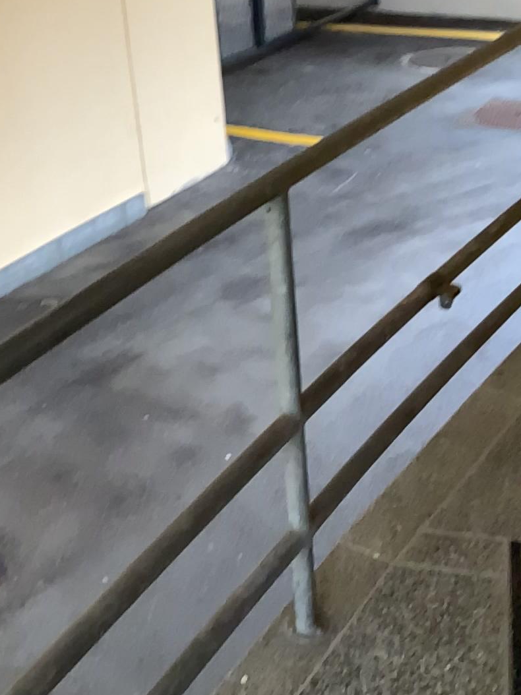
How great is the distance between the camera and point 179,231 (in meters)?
1.49

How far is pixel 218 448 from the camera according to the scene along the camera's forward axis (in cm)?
426

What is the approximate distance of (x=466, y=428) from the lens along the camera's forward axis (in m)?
2.68

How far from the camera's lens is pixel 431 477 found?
2.51 metres

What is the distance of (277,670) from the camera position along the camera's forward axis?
201cm

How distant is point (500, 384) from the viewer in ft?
9.52

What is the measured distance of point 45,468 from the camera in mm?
4178

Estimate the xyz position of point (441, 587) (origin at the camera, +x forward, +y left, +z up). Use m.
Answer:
(2.18, -0.35, -0.47)

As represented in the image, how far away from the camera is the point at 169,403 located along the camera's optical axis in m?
4.58

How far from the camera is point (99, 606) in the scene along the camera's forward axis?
1507 millimetres
